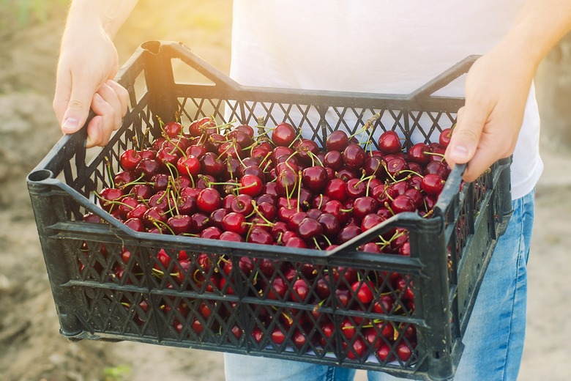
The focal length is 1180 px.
At what distance from the camera does the cherry stem at (299, 188) appear? Give it in m.

1.29 m

Along its longest axis, how long is the cherry stem at (299, 188)? Give it in m.

0.04 m

